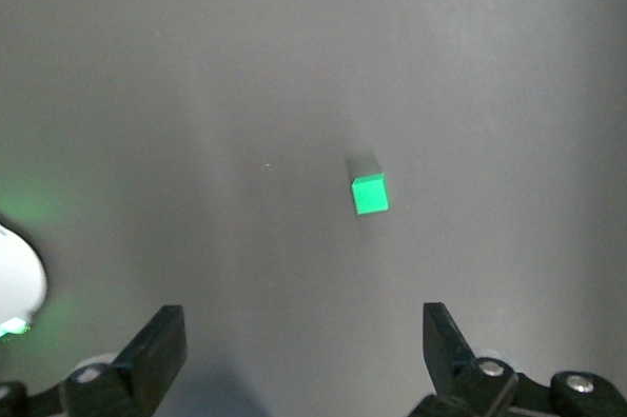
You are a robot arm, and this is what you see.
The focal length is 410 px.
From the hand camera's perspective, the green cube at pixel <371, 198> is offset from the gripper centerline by 1.1 cm up.
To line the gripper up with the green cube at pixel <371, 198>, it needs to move 5.5 cm right.
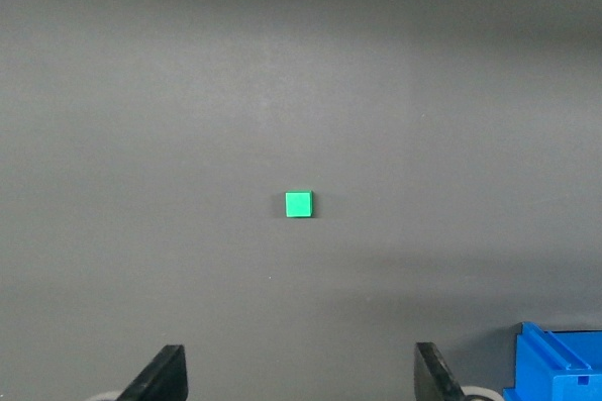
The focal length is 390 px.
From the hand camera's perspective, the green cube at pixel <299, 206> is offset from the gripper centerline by 4.8 cm up.
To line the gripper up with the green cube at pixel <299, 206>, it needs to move 2.9 cm left.
